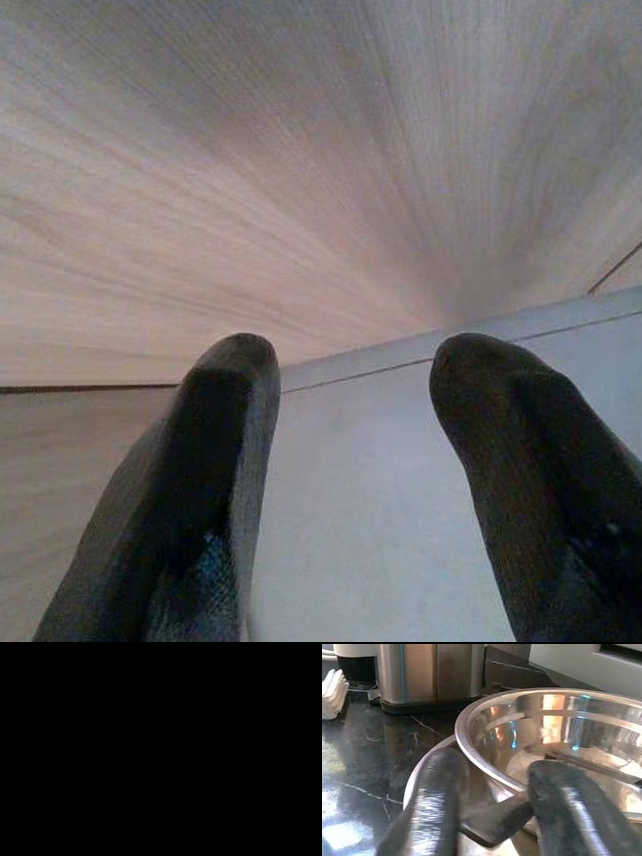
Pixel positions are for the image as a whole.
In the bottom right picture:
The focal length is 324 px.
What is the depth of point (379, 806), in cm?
20.5
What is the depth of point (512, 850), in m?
0.169
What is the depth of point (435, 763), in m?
0.090
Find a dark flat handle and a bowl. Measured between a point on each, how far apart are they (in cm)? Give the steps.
Dark flat handle: at (494, 819), depth ~ 9.2 cm
Bowl: at (579, 738), depth ~ 22.1 cm
Offset across the image ~ 7.9 cm
Depth offset = 22.1 - 9.2 = 12.9 cm
Distance = sqrt(offset across the image**2 + depth offset**2) = sqrt(7.9**2 + 12.9**2) = 15.1 cm
